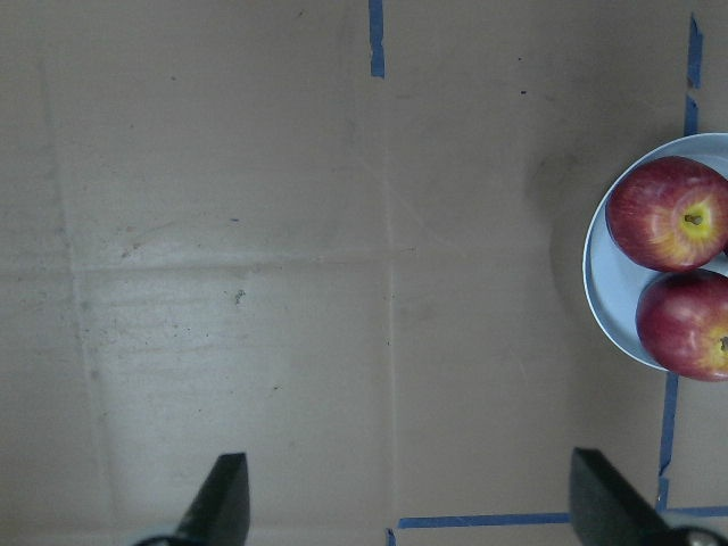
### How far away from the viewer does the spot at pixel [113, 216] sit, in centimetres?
40.9 centimetres

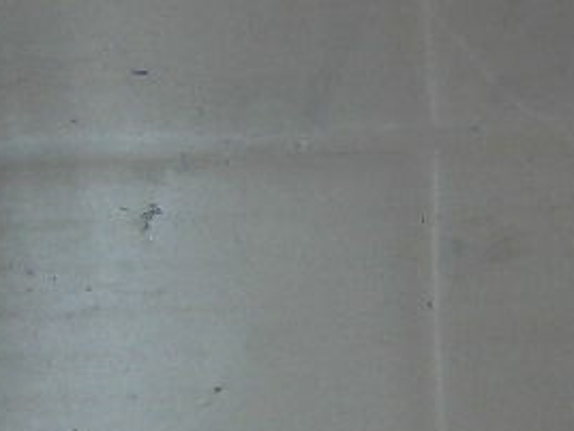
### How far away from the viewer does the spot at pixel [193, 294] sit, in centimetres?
43.5 centimetres

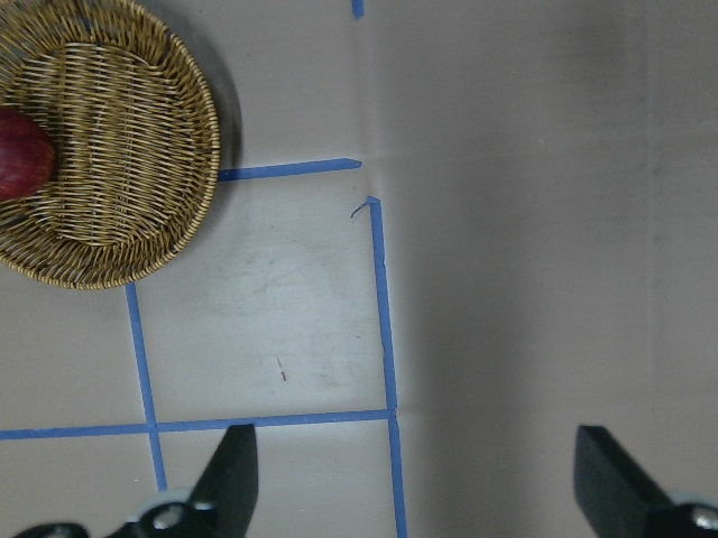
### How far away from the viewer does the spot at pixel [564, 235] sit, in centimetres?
45.4 centimetres

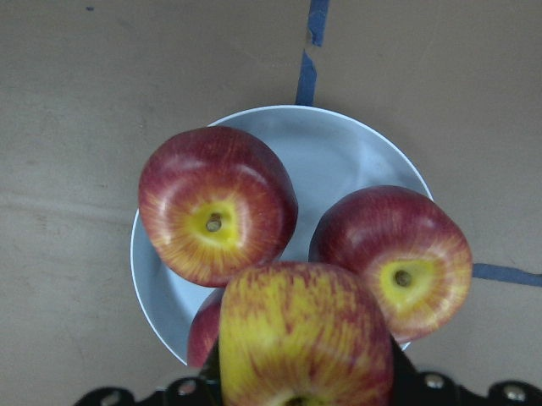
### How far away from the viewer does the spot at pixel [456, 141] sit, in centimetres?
23.1 centimetres

